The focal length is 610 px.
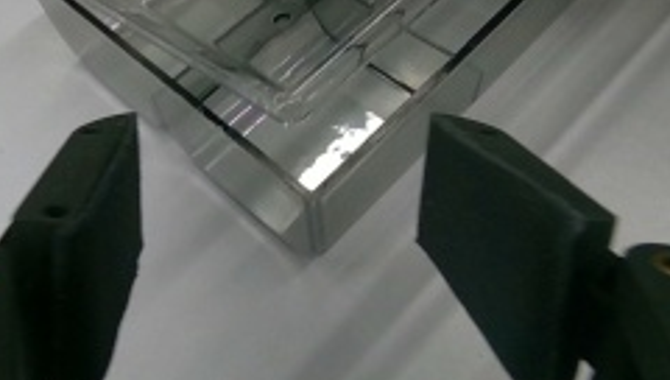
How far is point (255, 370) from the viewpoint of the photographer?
0.15m

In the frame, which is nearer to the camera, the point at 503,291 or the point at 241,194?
the point at 503,291

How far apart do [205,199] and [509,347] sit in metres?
0.10

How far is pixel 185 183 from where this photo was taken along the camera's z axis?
17.6cm

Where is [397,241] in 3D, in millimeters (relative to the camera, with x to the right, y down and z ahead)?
(16, 13, 166)

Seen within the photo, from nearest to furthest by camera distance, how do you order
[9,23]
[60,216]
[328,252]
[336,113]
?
1. [60,216]
2. [328,252]
3. [336,113]
4. [9,23]

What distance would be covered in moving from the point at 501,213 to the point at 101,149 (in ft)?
0.19

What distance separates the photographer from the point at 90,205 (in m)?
0.07

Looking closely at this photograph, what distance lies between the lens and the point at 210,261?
164 millimetres

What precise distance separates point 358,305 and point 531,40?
0.10 metres

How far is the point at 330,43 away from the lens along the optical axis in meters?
0.19

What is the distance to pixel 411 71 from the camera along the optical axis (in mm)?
193

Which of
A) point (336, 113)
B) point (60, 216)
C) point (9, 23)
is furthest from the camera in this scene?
point (9, 23)

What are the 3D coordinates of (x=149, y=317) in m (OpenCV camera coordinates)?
(-0.049, 0.034, 0.157)

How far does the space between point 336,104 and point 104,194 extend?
0.12 m

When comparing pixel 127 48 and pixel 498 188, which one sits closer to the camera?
pixel 498 188

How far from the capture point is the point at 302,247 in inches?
6.47

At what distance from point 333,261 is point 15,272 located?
104 mm

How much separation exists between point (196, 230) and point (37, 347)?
0.324ft

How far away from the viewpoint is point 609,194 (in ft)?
0.56

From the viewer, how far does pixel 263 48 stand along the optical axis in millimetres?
197

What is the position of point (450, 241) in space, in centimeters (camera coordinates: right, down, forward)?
(1.8, 0.8, 10.3)

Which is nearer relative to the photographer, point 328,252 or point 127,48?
point 127,48
